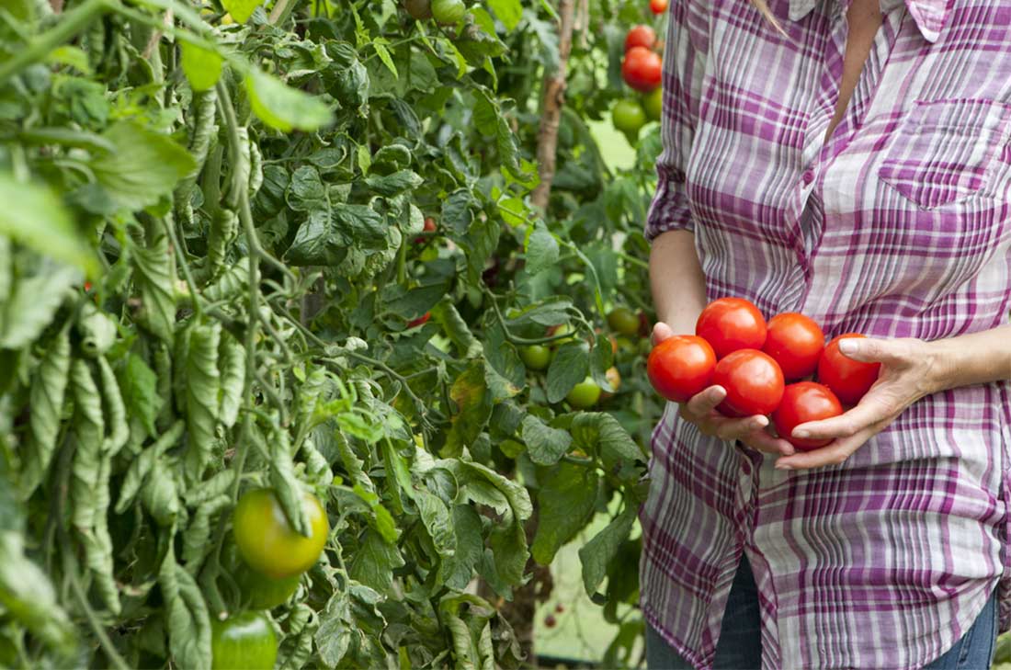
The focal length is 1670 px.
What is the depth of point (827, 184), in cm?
157.7
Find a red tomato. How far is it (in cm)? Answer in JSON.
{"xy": [749, 383], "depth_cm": 153.7}
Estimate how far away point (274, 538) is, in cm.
109.4
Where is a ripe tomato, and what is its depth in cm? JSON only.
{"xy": [277, 534], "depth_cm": 109.5}
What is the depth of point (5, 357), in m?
1.01
